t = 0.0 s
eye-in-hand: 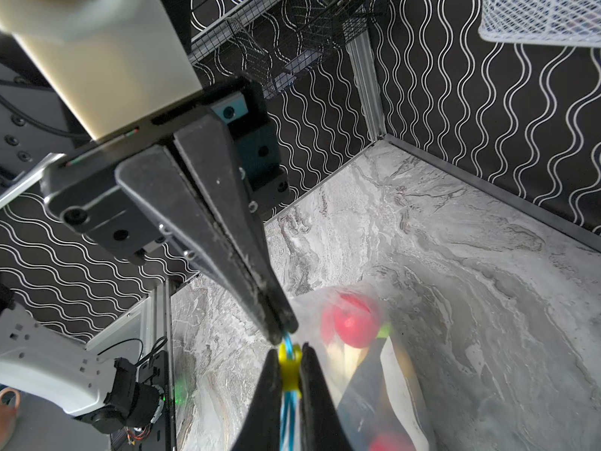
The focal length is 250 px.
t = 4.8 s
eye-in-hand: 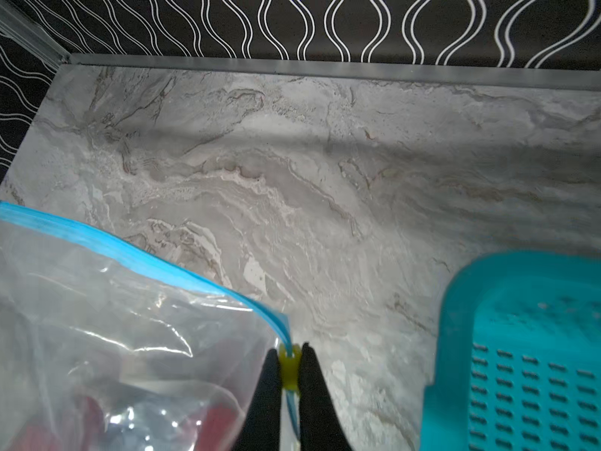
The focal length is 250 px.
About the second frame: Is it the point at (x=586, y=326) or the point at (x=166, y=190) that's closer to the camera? the point at (x=586, y=326)
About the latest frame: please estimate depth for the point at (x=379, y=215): 23.9 centimetres
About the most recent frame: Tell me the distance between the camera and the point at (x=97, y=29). 37.7 centimetres
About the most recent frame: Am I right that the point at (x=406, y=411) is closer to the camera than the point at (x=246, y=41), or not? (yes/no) yes
